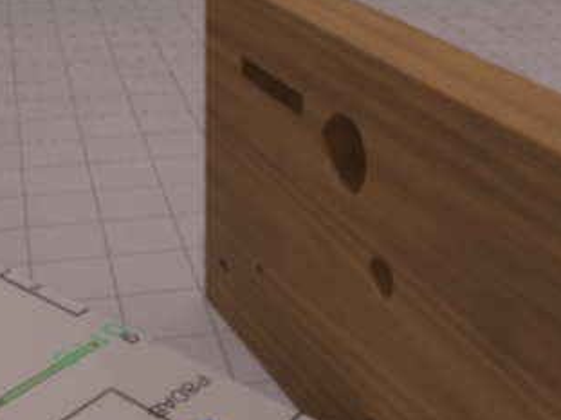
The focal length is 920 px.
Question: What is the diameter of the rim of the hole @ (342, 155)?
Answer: About 2 centimeters.

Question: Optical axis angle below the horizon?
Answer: About 27°.

